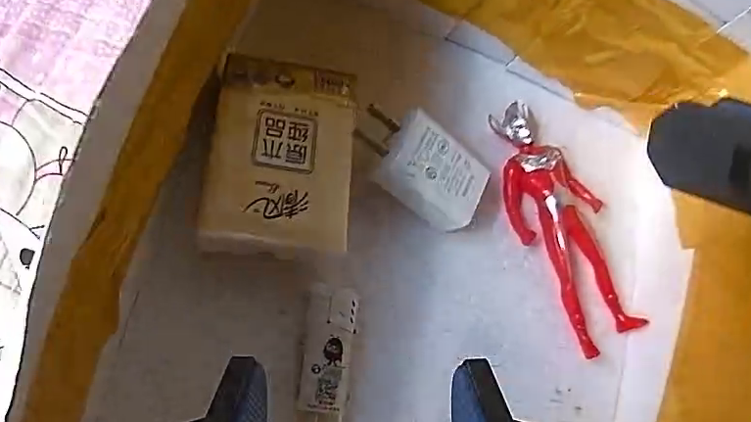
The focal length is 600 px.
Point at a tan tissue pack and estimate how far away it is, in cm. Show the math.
Location: (280, 172)
Opposite edges: (209, 150), (352, 164)
Apparent span = sqrt((352 - 209)**2 + (164 - 150)**2) = 144 px
Real span ~ 5.3 cm
Depth = focal length * real span / apparent span = 600 * 5.3 / 144 = 22.1 cm
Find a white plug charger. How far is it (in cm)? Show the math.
Location: (424, 169)
Opposite edges: (393, 197), (446, 131)
Apparent span = sqrt((446 - 393)**2 + (197 - 131)**2) = 85 px
Real span ~ 3.5 cm
Depth = focal length * real span / apparent span = 600 * 3.5 / 85 = 24.7 cm
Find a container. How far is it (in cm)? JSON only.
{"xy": [716, 368], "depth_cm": 20.7}
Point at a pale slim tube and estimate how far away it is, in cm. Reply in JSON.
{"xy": [324, 398], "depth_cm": 22.0}
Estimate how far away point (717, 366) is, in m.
0.206
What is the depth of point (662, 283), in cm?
26.4
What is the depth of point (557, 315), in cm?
26.1
